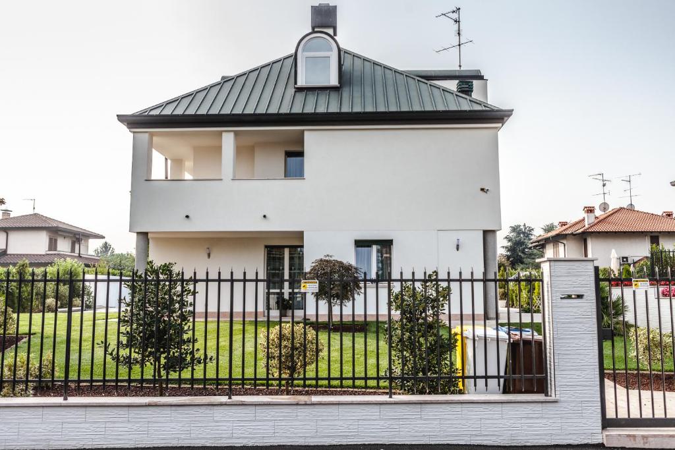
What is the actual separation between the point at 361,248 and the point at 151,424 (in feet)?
31.3

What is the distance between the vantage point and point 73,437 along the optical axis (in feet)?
15.6

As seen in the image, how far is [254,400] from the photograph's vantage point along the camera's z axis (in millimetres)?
4773

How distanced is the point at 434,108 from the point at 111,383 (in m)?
11.6

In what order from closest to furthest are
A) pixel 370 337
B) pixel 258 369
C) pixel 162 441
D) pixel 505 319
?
pixel 162 441, pixel 258 369, pixel 370 337, pixel 505 319

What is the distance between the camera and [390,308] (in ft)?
16.9

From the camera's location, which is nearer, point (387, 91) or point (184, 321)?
point (184, 321)

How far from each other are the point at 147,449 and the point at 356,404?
7.20ft

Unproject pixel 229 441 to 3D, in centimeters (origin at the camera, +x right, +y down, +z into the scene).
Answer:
(-113, 226, 477)

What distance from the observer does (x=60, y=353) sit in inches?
340

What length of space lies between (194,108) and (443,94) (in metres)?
7.96

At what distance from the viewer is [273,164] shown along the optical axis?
15.3 meters

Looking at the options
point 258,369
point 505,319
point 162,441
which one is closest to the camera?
point 162,441

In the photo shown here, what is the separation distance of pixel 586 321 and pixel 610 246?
1205 inches

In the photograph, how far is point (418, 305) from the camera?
5.52 meters

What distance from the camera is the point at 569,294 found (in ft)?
16.4

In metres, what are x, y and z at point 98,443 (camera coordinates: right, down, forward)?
(-2.48, 2.27, 4.74)

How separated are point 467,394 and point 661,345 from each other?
225cm

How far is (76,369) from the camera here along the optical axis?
24.5 ft

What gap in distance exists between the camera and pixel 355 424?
15.7ft

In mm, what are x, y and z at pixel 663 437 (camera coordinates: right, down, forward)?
(3311, 2156, 4633)
